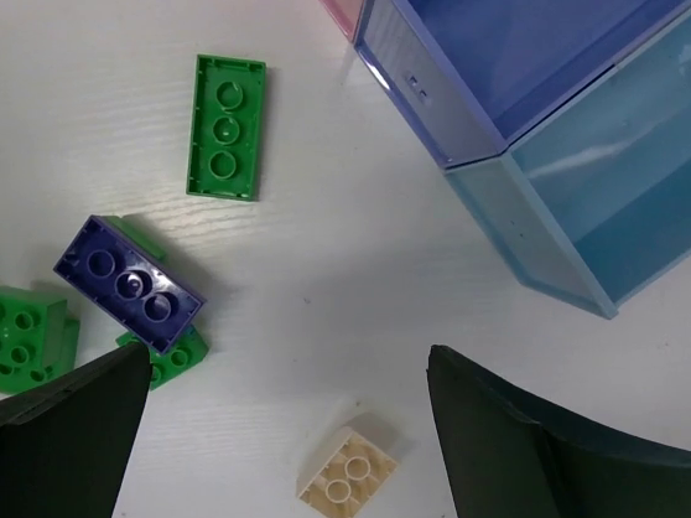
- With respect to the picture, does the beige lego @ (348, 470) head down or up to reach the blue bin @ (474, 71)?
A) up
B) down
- A
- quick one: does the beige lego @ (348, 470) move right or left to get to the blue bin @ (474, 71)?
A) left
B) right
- B
